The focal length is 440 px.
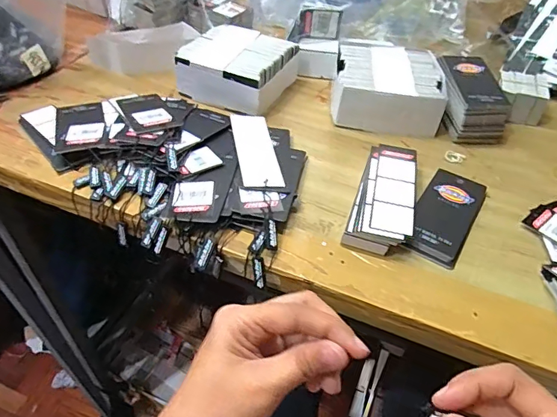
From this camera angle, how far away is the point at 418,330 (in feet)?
1.088

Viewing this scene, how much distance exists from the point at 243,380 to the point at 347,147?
32.4 cm

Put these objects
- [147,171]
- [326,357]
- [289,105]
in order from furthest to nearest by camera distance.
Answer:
[289,105]
[147,171]
[326,357]

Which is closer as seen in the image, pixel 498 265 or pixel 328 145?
pixel 498 265

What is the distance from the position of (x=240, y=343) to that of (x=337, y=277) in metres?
0.148

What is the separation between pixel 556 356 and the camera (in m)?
0.312

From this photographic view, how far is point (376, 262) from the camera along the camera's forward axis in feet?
1.206

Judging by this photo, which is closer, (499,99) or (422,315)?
(422,315)

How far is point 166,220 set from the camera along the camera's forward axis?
1.247 feet

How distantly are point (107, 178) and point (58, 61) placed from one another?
0.265 m

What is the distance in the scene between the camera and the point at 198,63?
0.493 meters

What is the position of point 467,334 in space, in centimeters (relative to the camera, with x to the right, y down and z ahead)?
(13.9, 9.2, 32.1)

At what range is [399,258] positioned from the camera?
0.372 meters

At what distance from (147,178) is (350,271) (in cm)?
20.4

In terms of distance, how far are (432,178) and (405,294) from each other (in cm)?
14.0

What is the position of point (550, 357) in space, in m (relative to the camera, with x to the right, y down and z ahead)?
(0.193, 0.106, 0.311)

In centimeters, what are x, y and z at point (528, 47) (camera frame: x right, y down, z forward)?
(32.0, -20.6, 56.0)

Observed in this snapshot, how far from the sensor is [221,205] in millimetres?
383

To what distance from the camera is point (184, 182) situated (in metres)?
0.401

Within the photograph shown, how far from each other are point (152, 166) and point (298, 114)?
19.3 centimetres

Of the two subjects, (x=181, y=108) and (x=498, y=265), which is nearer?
(x=498, y=265)

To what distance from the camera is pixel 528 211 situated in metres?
0.408

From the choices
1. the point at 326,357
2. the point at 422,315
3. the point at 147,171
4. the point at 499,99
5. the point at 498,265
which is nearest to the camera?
the point at 326,357
